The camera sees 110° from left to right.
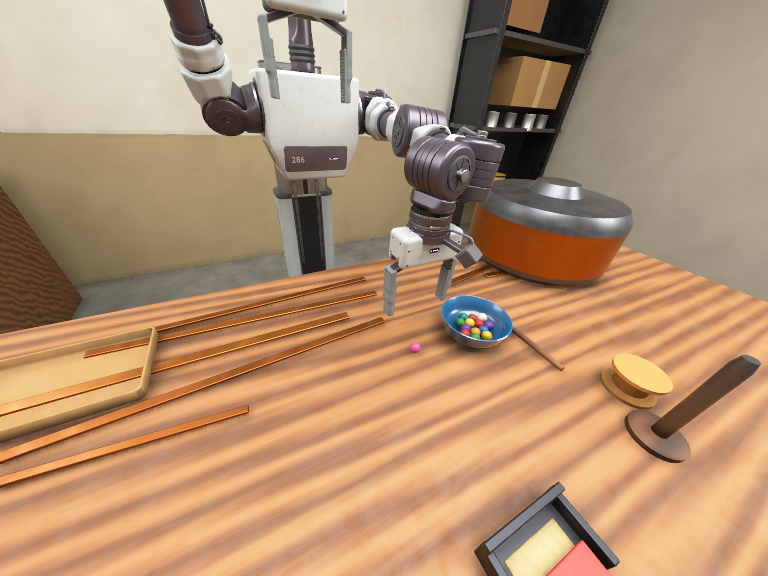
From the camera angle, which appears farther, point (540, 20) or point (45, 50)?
point (540, 20)

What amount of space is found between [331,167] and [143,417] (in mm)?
724

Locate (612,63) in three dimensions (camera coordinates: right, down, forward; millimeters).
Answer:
(1946, -1912, 2293)

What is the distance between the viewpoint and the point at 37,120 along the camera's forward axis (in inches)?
57.69

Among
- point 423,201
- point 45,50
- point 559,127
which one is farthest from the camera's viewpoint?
point 559,127

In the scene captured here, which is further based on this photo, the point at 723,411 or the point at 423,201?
the point at 723,411

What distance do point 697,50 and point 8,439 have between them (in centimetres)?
362.9

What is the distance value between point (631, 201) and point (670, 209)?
0.274m

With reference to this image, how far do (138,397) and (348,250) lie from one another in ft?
7.366

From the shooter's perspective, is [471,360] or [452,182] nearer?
[452,182]

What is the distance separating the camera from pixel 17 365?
46.4 centimetres

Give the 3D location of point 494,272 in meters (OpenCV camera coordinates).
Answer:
(0.340, -0.048, 0.827)

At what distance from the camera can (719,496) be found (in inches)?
14.75

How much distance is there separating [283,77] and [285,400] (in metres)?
0.721

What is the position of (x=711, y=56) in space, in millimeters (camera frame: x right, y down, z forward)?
(2237, -1581, 1838)

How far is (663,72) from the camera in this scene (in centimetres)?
204.8

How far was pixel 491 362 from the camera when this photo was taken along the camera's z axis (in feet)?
1.790

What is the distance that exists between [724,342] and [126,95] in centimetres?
277.8

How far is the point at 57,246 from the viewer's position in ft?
5.792

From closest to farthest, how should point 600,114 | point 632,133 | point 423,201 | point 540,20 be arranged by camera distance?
point 423,201 < point 540,20 < point 632,133 < point 600,114

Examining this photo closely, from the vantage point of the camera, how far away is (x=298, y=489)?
13.83 inches

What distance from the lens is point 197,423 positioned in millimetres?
404

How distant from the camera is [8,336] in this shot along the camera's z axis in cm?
52.4
